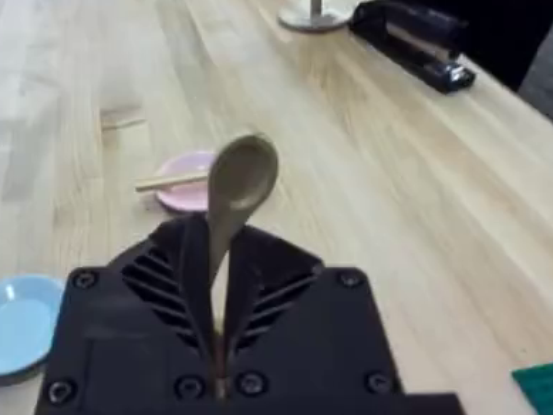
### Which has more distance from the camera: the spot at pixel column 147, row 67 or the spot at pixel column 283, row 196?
The spot at pixel column 147, row 67

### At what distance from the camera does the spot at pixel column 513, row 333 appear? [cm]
33.5cm

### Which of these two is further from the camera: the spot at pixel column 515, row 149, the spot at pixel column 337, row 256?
The spot at pixel column 515, row 149

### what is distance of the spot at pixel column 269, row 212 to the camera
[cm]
41.7cm

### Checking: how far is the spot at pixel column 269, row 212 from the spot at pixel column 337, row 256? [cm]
6.9cm

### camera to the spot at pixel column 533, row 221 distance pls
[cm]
41.0cm

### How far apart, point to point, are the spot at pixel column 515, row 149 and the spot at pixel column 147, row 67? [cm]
39.9cm

